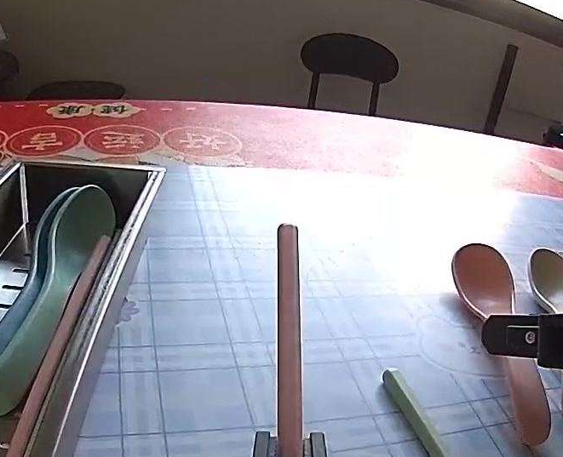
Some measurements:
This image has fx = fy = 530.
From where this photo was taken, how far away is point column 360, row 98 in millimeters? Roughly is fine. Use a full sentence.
The depth of point column 360, row 98 is 1364 mm.

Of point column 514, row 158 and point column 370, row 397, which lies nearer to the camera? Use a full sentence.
Between point column 370, row 397 and point column 514, row 158, the nearer to the camera turns out to be point column 370, row 397.

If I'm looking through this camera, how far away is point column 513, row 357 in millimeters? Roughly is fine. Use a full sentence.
The camera sees point column 513, row 357 at a depth of 210 mm.

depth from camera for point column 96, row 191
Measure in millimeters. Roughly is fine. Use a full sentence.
Point column 96, row 191 appears at a camera distance of 282 mm.

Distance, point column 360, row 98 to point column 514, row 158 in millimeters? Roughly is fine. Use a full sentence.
The straight-line distance between point column 360, row 98 and point column 514, row 158 is 784 mm.

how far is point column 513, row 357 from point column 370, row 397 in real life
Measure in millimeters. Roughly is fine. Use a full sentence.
A string stretched from point column 370, row 397 to point column 513, row 357 would measure 67 mm.

